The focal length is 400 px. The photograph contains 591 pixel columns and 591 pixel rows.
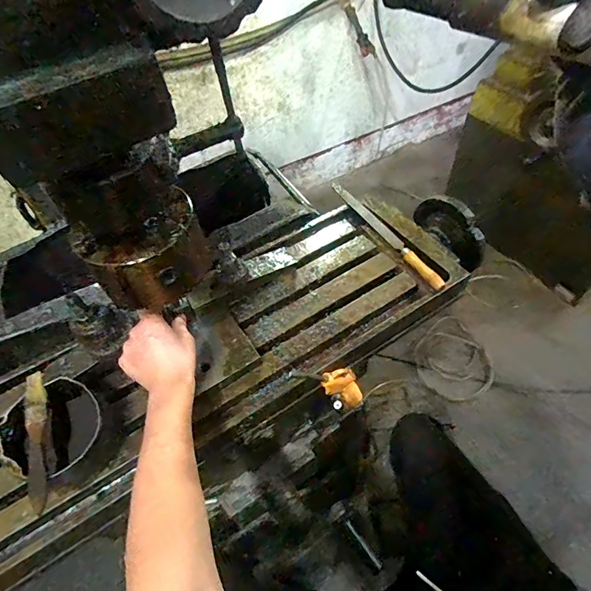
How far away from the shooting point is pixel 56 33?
0.23 m

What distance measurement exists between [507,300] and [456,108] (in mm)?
1352

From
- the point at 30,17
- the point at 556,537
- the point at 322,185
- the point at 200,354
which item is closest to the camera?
the point at 30,17

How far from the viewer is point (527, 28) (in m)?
0.22

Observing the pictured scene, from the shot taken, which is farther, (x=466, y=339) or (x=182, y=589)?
(x=466, y=339)

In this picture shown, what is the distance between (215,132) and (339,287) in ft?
0.94

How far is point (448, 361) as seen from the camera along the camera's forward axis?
1.43 m

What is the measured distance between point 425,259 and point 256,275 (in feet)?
0.87

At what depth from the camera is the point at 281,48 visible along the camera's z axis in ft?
5.01

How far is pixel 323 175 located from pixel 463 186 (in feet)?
2.27

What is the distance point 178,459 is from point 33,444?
17.8 cm

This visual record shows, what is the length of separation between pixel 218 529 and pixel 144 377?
10.85 inches

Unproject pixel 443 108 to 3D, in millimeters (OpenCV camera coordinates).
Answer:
(870, -1103, 2325)

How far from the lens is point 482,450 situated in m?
1.28

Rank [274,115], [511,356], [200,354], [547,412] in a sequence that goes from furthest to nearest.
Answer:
[274,115]
[511,356]
[547,412]
[200,354]

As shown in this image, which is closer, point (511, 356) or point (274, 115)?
point (511, 356)

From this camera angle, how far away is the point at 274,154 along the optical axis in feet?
6.24

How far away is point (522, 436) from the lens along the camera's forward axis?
1302mm

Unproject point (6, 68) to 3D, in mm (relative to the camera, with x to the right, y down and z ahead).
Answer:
(-167, -132, 233)

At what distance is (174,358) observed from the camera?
443mm

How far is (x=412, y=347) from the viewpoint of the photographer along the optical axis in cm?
144.1

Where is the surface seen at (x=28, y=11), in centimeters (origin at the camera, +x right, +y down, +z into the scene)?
(-14.9, -15.9, 22.4)

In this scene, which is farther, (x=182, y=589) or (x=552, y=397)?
(x=552, y=397)
